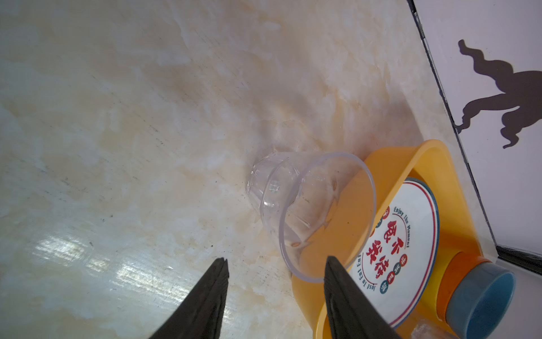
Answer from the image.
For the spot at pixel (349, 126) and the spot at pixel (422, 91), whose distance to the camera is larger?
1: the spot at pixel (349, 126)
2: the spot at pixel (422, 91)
2
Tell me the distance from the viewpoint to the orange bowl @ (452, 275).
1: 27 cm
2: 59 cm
1
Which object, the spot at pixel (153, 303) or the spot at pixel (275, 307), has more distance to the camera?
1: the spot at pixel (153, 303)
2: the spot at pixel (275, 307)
2
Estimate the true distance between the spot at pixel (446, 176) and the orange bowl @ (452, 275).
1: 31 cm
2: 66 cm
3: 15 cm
3
